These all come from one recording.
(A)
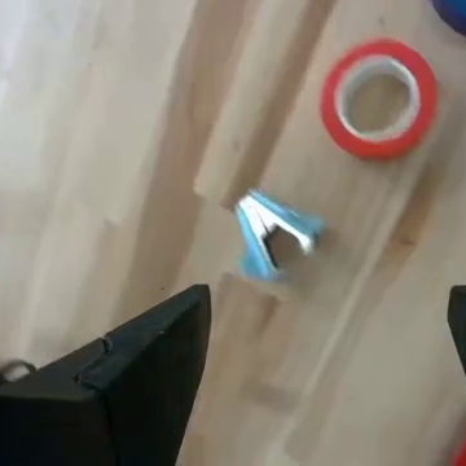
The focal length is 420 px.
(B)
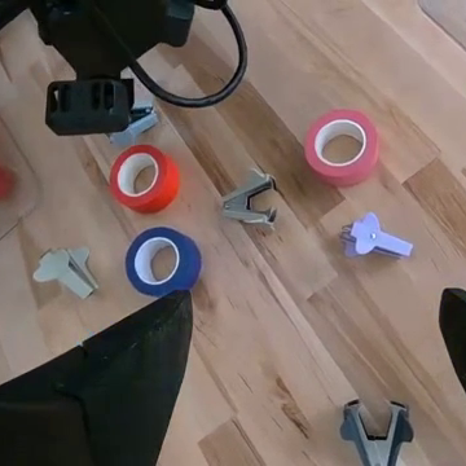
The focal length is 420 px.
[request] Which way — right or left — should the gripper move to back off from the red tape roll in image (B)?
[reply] Right
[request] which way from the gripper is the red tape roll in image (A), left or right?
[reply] Right
